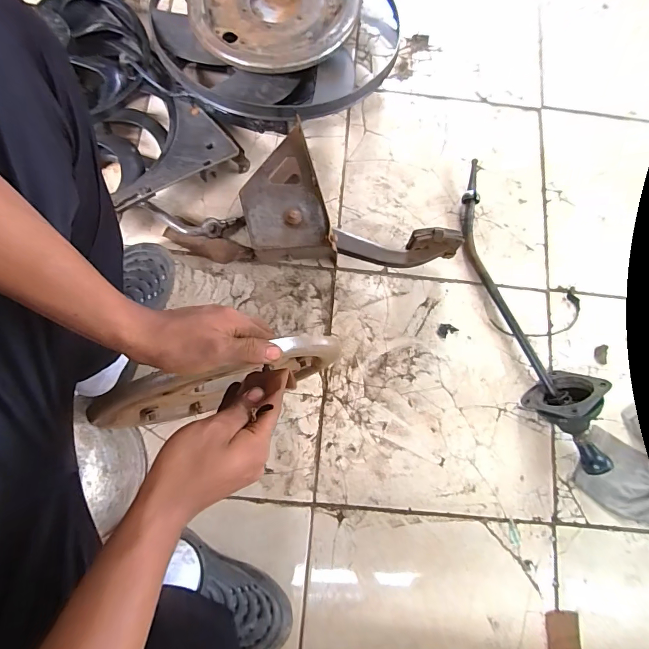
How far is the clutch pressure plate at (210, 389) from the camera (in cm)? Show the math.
Endpoints: (87, 418), (339, 348)
Real size ~ 34.4 cm
Apparent size = sqrt((339 - 87)**2 + (418 - 348)**2) = 262 px
Focal length ~ 380 px
Distance from the camera = focal length * real size / apparent size = 380 * 34.4 / 262 = 49.9 cm
